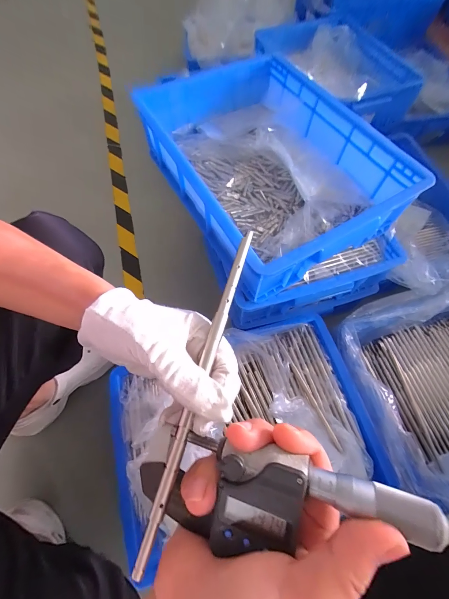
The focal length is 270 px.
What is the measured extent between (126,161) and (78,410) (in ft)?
2.930

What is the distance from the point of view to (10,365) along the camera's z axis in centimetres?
30.0

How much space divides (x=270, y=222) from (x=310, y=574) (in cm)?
42.1

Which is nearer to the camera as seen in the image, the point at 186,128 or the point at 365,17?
the point at 186,128

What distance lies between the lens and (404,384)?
0.524m

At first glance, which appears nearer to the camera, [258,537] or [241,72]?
[258,537]

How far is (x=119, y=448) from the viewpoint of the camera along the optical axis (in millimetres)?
429

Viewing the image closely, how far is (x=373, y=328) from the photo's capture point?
1.697 ft

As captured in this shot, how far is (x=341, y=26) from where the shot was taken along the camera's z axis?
28.71 inches

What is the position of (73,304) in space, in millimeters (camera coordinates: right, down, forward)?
(-115, 3, 204)

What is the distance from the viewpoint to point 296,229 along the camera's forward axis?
1.386 feet

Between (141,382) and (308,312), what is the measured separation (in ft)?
1.112

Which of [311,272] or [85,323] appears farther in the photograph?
[311,272]

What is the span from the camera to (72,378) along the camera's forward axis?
1.636 ft

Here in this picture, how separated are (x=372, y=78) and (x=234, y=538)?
2.696 feet

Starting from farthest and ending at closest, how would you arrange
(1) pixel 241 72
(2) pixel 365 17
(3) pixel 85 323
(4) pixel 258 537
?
(2) pixel 365 17, (1) pixel 241 72, (3) pixel 85 323, (4) pixel 258 537

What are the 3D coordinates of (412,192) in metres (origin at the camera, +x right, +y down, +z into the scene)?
(0.256, -0.146, 0.366)

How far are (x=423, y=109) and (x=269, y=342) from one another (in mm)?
799

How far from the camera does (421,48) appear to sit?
0.789m

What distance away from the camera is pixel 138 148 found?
983 mm

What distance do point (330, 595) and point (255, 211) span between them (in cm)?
43.9

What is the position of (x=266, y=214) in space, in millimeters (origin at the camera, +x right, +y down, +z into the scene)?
(72, -145, 456)

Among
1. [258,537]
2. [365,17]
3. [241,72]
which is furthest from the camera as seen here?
[365,17]
